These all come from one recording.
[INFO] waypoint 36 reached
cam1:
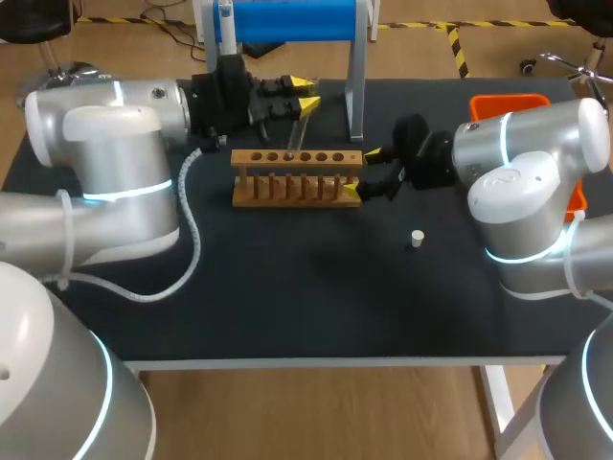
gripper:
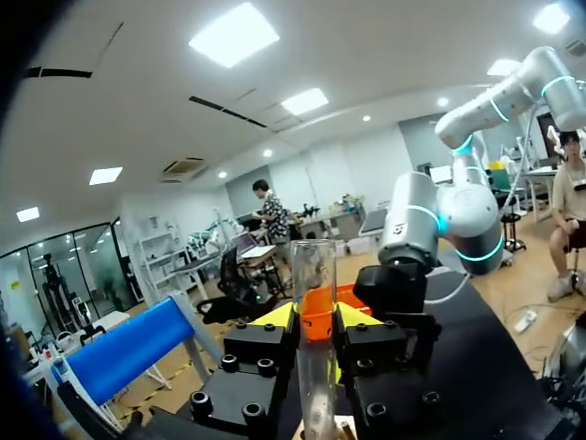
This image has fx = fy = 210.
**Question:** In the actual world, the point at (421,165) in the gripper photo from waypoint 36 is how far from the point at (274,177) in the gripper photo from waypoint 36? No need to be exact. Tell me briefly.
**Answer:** Straight line: 389cm.

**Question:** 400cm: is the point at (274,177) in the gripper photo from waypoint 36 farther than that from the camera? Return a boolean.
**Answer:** true

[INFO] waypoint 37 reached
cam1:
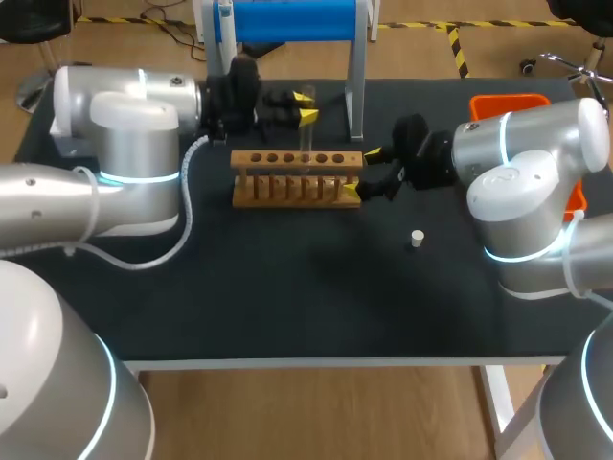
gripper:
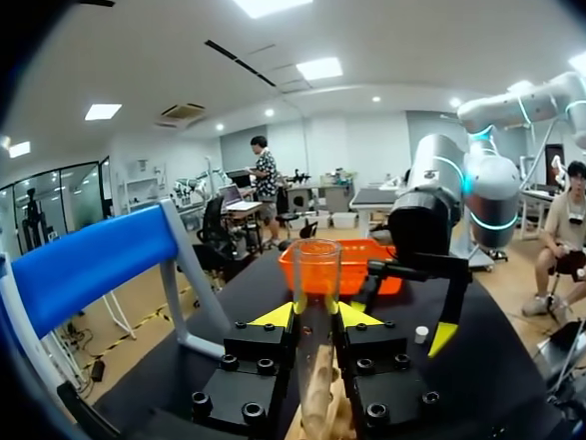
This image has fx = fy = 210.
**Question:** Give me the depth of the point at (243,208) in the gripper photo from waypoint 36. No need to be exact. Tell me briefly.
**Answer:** Looks like 627cm.

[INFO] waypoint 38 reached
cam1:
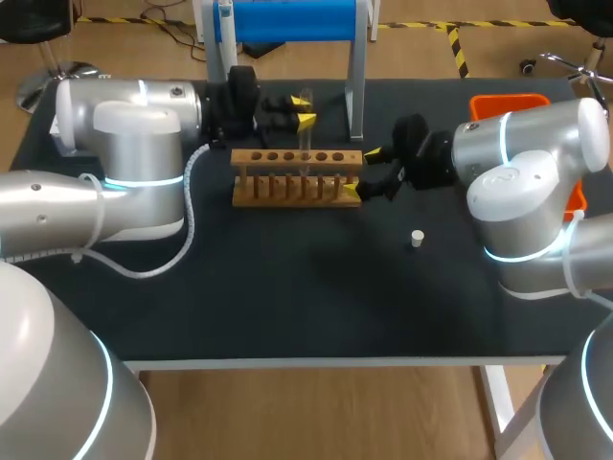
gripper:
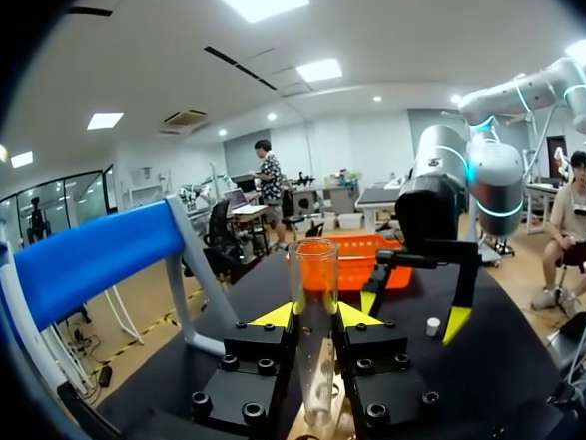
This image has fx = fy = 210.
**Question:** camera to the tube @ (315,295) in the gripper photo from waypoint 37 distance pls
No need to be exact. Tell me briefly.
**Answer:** It's 10cm away.

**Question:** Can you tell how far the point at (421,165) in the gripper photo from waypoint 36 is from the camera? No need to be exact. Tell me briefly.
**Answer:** Around 430cm.

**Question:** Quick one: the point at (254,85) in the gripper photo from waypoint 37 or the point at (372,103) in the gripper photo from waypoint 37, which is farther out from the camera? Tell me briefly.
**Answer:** The point at (372,103) in the gripper photo from waypoint 37 sits farther back.

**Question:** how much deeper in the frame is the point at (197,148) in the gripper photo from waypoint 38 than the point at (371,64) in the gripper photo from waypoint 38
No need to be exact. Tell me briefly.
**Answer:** Approximately 288cm.

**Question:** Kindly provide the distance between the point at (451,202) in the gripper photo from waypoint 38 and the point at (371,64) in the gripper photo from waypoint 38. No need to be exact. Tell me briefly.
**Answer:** Straight line: 330cm.

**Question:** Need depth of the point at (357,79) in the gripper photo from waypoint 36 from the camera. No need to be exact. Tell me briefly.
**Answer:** 245cm.

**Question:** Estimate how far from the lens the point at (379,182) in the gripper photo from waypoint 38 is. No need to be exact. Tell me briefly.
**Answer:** Maybe 381cm.

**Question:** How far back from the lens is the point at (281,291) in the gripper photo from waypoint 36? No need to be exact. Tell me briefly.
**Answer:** About 282cm from the camera.

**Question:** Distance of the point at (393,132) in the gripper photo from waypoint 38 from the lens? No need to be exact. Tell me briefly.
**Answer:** Roughly 437cm from the viewpoint.

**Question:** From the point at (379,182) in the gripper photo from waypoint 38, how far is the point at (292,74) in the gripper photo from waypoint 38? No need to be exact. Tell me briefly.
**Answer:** Estimated: 254cm.

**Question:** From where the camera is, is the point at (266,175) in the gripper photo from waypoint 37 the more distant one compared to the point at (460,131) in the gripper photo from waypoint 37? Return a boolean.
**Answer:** false

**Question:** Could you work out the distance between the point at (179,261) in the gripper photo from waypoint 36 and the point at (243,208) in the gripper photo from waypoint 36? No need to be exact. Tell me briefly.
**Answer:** approx 257cm

